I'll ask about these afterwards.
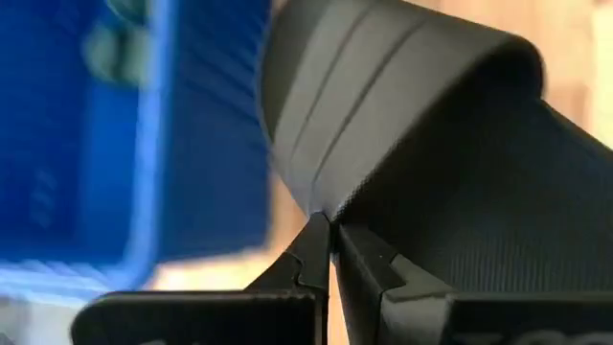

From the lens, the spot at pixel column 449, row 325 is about 38 millimeters away.
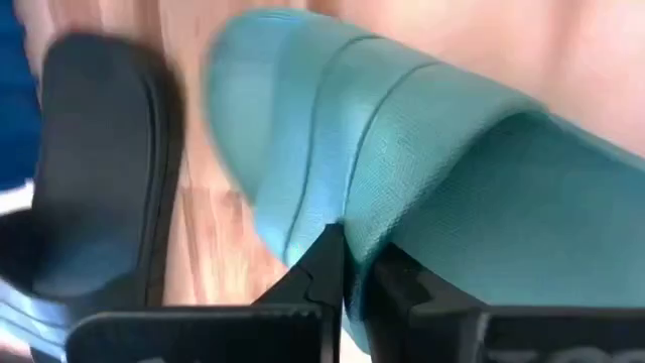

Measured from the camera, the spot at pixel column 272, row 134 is 138 millimeters away.
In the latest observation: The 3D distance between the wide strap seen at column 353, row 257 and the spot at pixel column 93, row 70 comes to 199 millimeters.
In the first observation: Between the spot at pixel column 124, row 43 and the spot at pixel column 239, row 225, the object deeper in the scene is the spot at pixel column 124, row 43.
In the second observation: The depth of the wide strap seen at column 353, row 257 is 89 millimeters.
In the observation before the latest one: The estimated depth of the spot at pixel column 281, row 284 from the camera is 61 millimeters.
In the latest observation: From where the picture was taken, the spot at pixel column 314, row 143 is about 116 millimeters away.
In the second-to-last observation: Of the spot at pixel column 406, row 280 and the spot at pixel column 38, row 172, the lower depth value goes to the spot at pixel column 406, row 280.
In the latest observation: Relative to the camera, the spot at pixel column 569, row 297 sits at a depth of 126 millimeters.
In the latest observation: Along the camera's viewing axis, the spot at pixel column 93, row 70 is 193 millimeters out.
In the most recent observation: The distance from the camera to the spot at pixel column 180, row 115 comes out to 193 millimeters.
